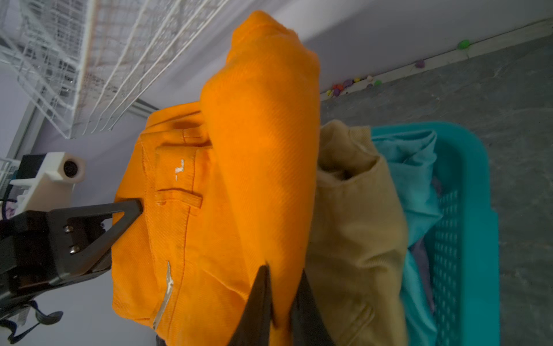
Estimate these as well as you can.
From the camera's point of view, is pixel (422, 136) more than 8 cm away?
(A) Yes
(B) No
A
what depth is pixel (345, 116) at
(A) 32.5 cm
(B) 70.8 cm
A
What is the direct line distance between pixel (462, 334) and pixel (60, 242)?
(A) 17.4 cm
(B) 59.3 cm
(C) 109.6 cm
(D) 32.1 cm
D
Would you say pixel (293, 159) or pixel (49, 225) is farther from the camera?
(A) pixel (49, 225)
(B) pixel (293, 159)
A
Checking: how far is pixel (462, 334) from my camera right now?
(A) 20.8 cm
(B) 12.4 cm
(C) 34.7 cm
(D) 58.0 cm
B
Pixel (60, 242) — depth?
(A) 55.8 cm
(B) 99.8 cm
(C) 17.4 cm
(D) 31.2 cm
C
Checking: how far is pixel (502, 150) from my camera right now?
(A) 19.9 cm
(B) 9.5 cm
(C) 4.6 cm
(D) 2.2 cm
A
